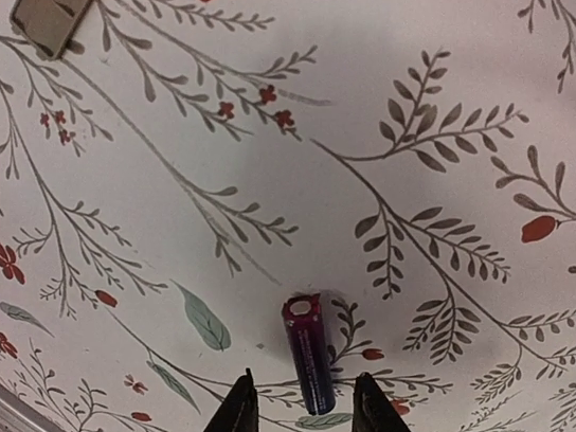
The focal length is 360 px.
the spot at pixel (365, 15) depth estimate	2.6 inches.
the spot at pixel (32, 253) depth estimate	4.1 inches.
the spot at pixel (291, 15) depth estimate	2.6 inches.
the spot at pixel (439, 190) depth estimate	3.1 inches.
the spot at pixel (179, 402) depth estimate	5.0 inches.
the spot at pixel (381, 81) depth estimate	2.8 inches.
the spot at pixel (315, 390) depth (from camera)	4.0 inches.
